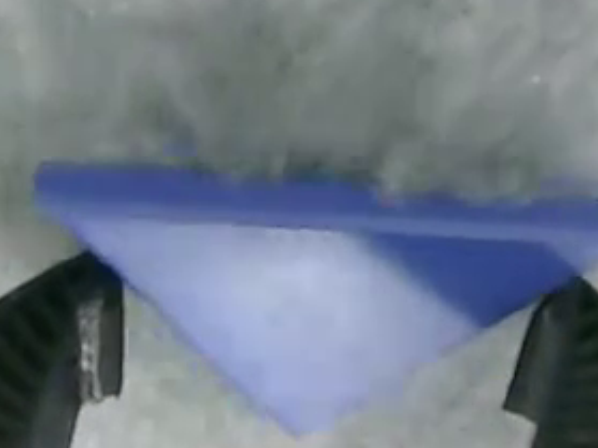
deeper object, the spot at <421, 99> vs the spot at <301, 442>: The spot at <301, 442>
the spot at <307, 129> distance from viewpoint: 11.6 centimeters
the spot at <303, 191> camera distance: 11.5 centimeters
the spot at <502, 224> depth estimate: 11.4 centimeters
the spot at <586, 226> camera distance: 11.6 centimeters
